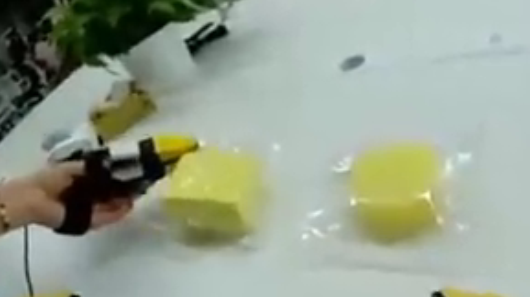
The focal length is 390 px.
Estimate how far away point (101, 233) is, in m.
0.504
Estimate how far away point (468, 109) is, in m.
0.361
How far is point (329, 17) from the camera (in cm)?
75.4
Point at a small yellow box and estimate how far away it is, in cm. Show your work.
Position in the image: (217, 186)
Endpoints: (208, 234), (220, 150)
Apparent size = sqrt((220 - 208)**2 + (234 - 150)**2) = 85 px
True size ~ 8.8 cm
Depth = focal length * true size / apparent size = 390 * 8.8 / 85 = 40.4 cm
